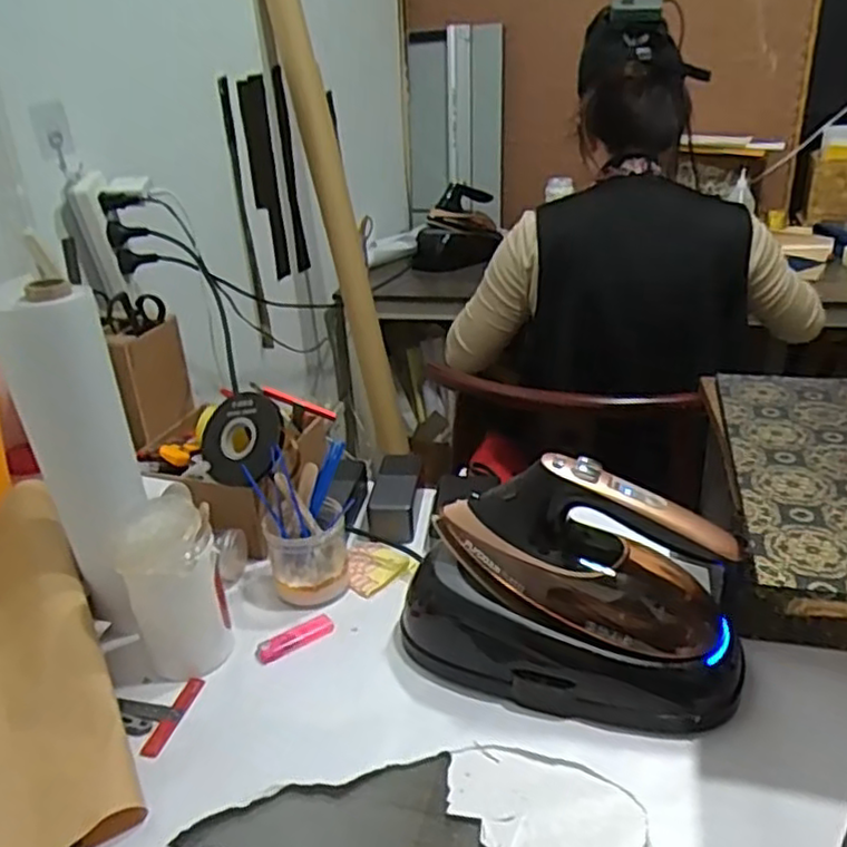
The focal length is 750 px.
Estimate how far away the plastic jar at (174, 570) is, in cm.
72.6
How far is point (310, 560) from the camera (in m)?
0.774
